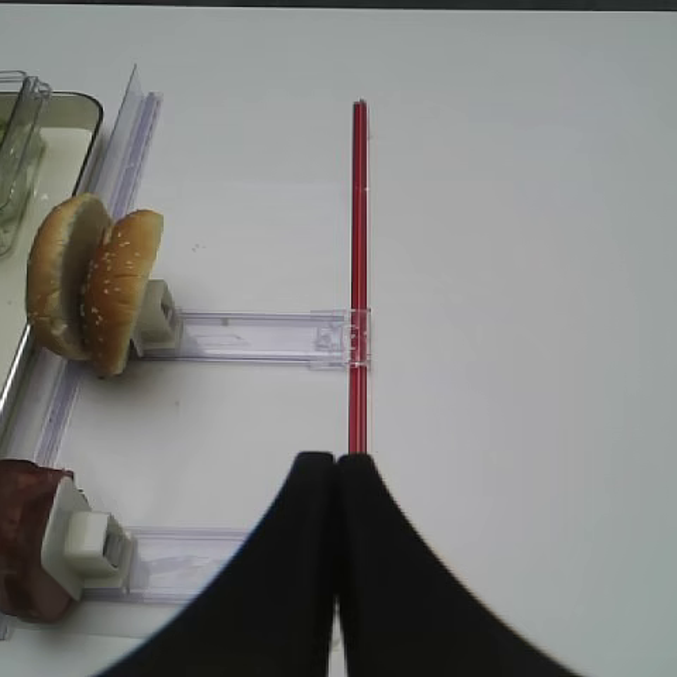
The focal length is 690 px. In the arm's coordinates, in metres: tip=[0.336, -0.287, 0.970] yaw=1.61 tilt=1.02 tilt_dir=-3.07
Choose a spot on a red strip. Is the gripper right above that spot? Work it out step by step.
Red strip: pixel (360, 254)
Spot straight below the gripper: below the image
Error right in the image ≈ 0.008 m
Error up in the image ≈ 0.255 m
Image right, in the arm's axes = (cos(yaw), sin(yaw)) = (cos(1.61), sin(1.61)) = (-0.039, 0.999)
Image up, in the arm's axes = (-sin(yaw), cos(yaw)) = (-0.999, -0.039)
Move = error right * image right + error up * image up = 0.008 * (-0.039, 0.999) + 0.255 * (-0.999, -0.039) = (-0.255, -0.002) m
Target = tip + move = (0.336, -0.287) + (-0.255, -0.002) = (0.081, -0.289) m
Distance to move = sqrt((-0.255)^2 + (-0.002)^2) = 0.255 m
Lined up (within 0.02 m)? 0.255 >= 0.02, so no
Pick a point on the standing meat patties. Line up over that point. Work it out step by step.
Standing meat patties: pixel (2, 557)
Spot straight below the gripper: below the image
Error right in the image ≈ -0.138 m
Error up in the image ≈ 0.042 m
Image right, in the arm's axes = (cos(yaw), sin(yaw)) = (cos(1.61), sin(1.61)) = (-0.039, 0.999)
Image up, in the arm's axes = (-sin(yaw), cos(yaw)) = (-0.999, -0.039)
Move = error right * image right + error up * image up = -0.138 * (-0.039, 0.999) + 0.042 * (-0.999, -0.039) = (-0.037, -0.140) m
Target = tip + move = (0.336, -0.287) + (-0.037, -0.140) = (0.299, -0.427) m
Distance to move = sqrt((-0.037)^2 + (-0.140)^2) = 0.145 m
Lined up before moving (within 0.02 m)? 0.145 >= 0.02, so no
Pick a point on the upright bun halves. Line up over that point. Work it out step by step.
Upright bun halves: pixel (95, 289)
Spot straight below the gripper: below the image
Error right in the image ≈ -0.122 m
Error up in the image ≈ 0.165 m
Image right, in the arm's axes = (cos(yaw), sin(yaw)) = (cos(1.61), sin(1.61)) = (-0.039, 0.999)
Image up, in the arm's axes = (-sin(yaw), cos(yaw)) = (-0.999, -0.039)
Move = error right * image right + error up * image up = -0.122 * (-0.039, 0.999) + 0.165 * (-0.999, -0.039) = (-0.160, -0.128) m
Target = tip + move = (0.336, -0.287) + (-0.160, -0.128) = (0.176, -0.415) m
Distance to move = sqrt((-0.160)^2 + (-0.128)^2) = 0.205 m
Lined up before moving (within 0.02 m)? 0.205 >= 0.02, so no
